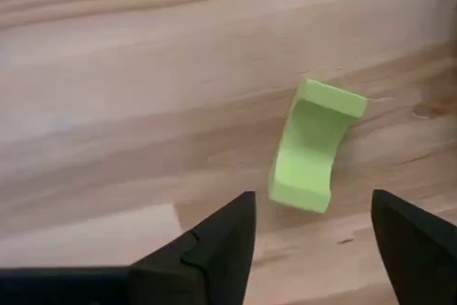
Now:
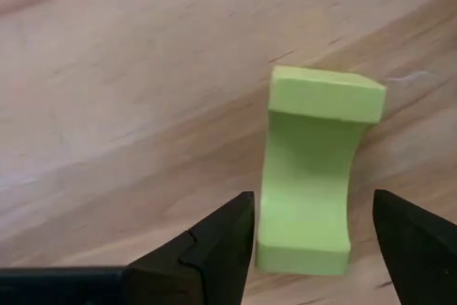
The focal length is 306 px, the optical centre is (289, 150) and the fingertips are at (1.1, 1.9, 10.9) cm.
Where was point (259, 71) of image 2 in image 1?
[289, 78]
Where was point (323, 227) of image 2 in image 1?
[315, 179]
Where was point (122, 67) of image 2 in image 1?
[197, 59]
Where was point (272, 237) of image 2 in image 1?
[282, 177]
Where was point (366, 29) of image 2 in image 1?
[360, 66]
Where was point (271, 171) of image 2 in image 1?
[289, 138]
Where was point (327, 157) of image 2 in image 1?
[325, 138]
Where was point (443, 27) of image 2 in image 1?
[405, 74]
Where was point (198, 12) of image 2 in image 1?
[259, 35]
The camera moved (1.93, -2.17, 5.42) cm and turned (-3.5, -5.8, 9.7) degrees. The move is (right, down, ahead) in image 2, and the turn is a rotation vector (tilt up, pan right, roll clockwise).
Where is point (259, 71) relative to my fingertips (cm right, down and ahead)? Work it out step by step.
Match in image 1: (289, 78)
Lens distortion: small
With the camera's turn undone = (289, 78) rotated by (3.5, 5.8, -9.7) degrees = (306, 56)
Shift in x = 306 - 259 = 47 px
Pixels from centre = 306 - 289 = 17 px
Depth = (focal length * move right - pixels from centre * move ahead) / shift = (306 * 1.93 - 17 * 5.42) / 47 = (590.58 - 92.14) / 47 = 498.44 / 47 = 10.6 cm
Right of the camera = (x - centre x) * depth / focal length = (259 - 289) * 10.6 / 306 = -1.0 cm
Down from the camera = (y - centre y) * depth / focal length = (71 - 150) * 10.6 / 306 = -2.7 cm
Offset = (right, down, depth) - fingertips = (-1.0, -2.7, 10.6) - (1.1, 1.9, 10.9) = (-2.1, -4.6, -0.3) cm
Between the fingers? no
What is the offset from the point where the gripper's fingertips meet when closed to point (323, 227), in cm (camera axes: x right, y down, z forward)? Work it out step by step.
Match in image 1: (315, 179)
Lens distortion: small
With the camera's turn undone = (315, 179) rotated by (3.5, 5.8, -9.7) degrees = (349, 153)
Shift in y = 153 - 227 = -74 px
Pixels from centre = 153 - 150 = 3 px
Depth = (focal length * move down - pixels from centre * move ahead) / shift = (306 * (-2.17) - 3 * 5.42) / (-74) = (-664.02 - 16.26) / (-74) = -680.28 / (-74) = 9.2 cm
Right of the camera = (x - centre x) * depth / focal length = (323 - 289) * 9.2 / 306 = 1.0 cm
Down from the camera = (y - centre y) * depth / focal length = (227 - 150) * 9.2 / 306 = 2.3 cm
Offset = (right, down, depth) - fingertips = (1.0, 2.3, 9.2) - (1.1, 1.9, 10.9) = (-0.1, 0.4, -1.7) cm
Between the fingers? yes
